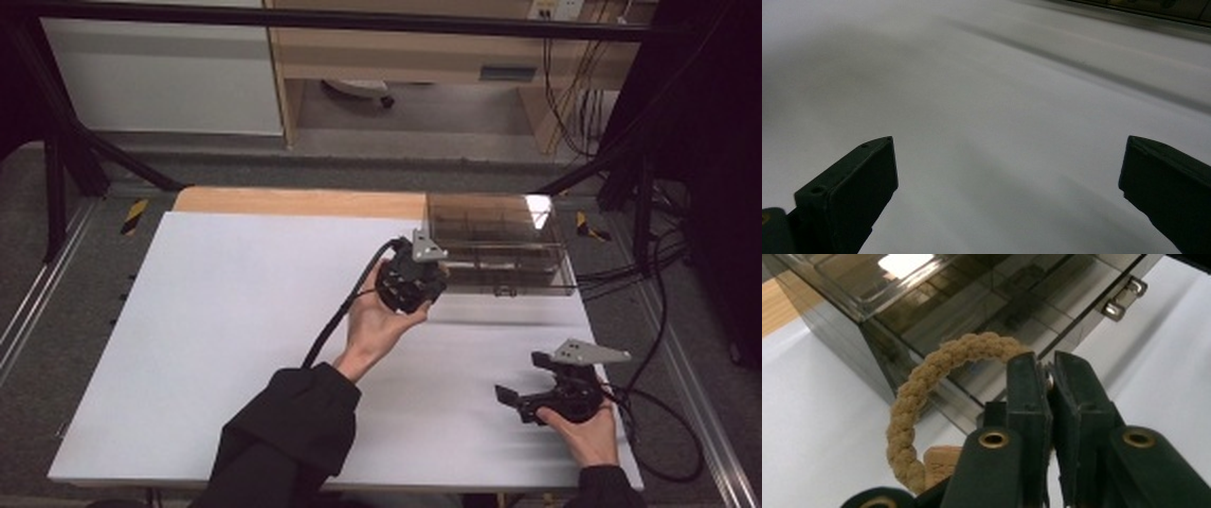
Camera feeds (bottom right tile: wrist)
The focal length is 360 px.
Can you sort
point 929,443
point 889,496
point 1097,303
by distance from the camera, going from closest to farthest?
point 889,496 → point 1097,303 → point 929,443

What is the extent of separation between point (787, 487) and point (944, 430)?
0.103m

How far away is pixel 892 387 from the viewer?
21.9cm

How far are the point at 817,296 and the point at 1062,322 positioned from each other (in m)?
0.188

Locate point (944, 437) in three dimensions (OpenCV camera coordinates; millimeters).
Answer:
(-28, 38, 251)

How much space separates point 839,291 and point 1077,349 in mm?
180

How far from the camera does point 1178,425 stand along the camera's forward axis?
242 mm

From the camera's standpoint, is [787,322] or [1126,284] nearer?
[1126,284]

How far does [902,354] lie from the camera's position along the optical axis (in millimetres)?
179

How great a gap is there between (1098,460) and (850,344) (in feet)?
0.574

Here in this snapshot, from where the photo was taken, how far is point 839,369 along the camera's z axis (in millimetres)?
288

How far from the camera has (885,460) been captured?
0.244 metres

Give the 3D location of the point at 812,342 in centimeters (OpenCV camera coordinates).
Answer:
(-14.3, -3.2, 30.5)

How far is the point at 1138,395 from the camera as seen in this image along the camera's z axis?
258 mm

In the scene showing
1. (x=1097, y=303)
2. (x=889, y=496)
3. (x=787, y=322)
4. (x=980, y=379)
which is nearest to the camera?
(x=889, y=496)

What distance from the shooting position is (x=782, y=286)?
0.256 metres

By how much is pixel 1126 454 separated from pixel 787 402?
0.269 metres

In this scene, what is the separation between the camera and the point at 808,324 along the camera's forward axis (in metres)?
0.294

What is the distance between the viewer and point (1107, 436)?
0.077m

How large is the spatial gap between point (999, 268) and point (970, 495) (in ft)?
0.607

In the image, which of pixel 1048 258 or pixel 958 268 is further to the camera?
pixel 1048 258

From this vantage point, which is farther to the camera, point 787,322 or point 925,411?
point 787,322

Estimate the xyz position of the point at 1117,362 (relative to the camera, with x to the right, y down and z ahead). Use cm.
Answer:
(10.2, -1.4, 27.5)
